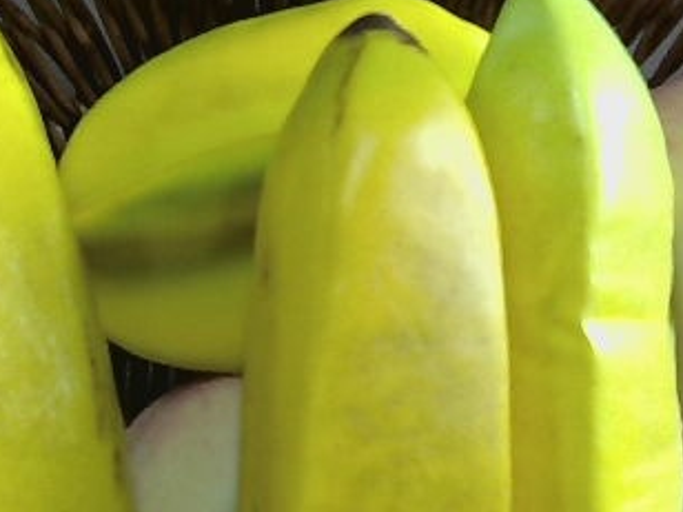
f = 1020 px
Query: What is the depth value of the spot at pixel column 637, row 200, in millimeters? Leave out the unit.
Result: 164
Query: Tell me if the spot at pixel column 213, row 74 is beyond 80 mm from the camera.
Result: yes
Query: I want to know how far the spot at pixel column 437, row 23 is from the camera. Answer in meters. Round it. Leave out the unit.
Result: 0.20
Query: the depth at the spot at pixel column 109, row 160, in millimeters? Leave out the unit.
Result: 191
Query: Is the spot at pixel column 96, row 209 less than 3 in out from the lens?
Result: no
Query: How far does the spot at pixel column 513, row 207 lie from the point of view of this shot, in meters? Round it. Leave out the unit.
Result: 0.16
